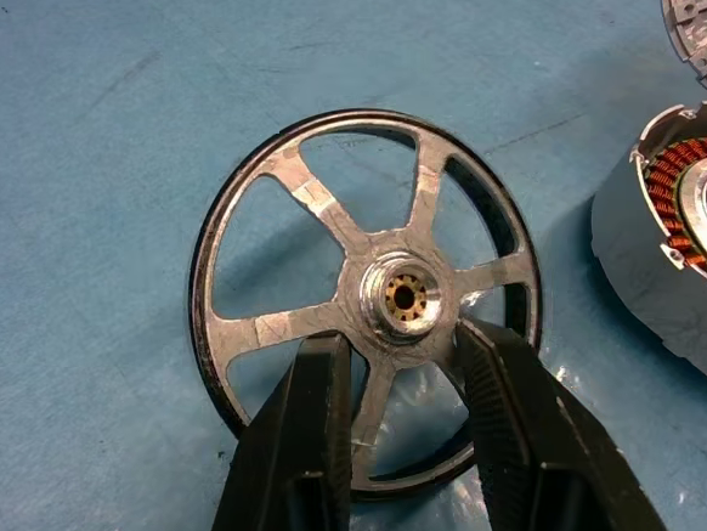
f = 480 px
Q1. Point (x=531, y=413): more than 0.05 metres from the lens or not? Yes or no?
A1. yes

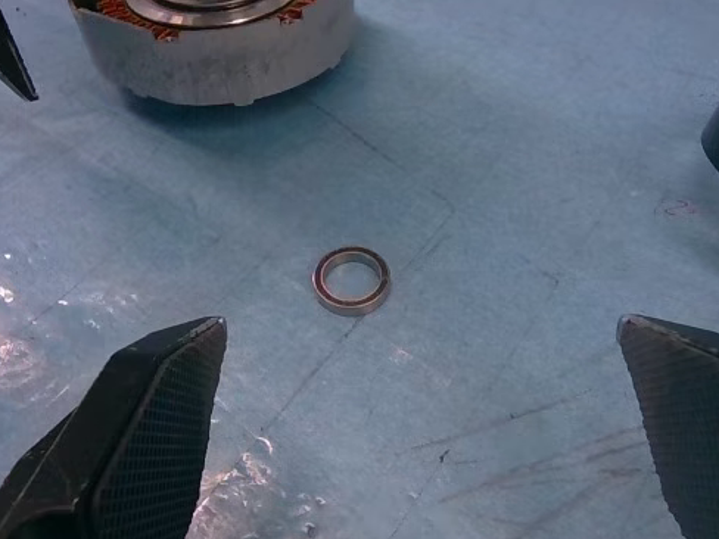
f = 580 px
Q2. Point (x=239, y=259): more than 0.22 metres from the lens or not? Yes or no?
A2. no

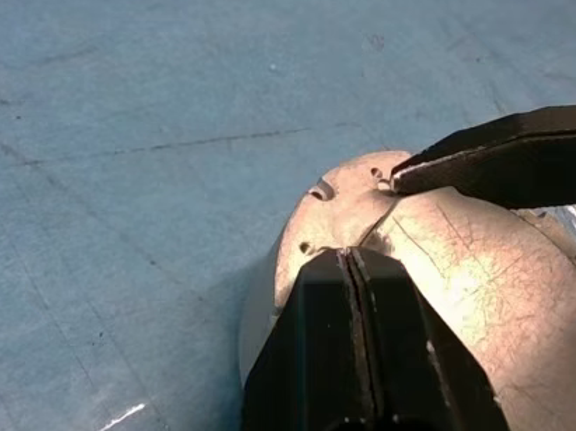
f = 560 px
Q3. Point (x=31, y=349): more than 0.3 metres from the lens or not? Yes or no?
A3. no

